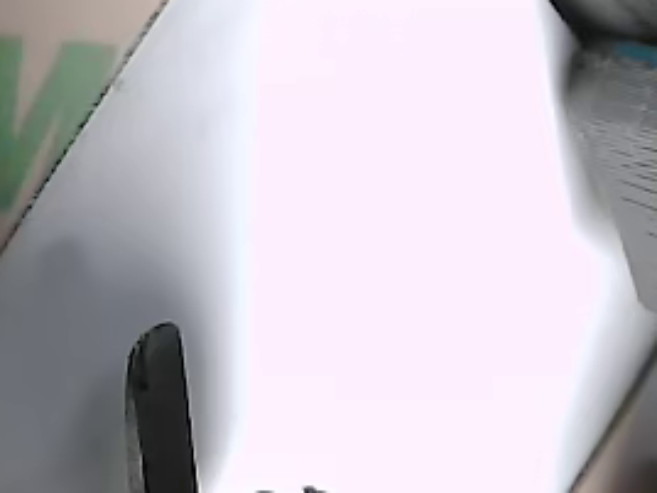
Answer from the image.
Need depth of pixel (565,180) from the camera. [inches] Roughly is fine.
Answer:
6 in
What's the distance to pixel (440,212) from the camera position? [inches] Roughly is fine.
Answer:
6 in
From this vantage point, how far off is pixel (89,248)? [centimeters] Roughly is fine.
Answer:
12 cm
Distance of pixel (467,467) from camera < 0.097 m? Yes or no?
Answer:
no
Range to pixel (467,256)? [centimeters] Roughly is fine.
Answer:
15 cm
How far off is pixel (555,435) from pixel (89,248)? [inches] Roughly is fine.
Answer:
3 in
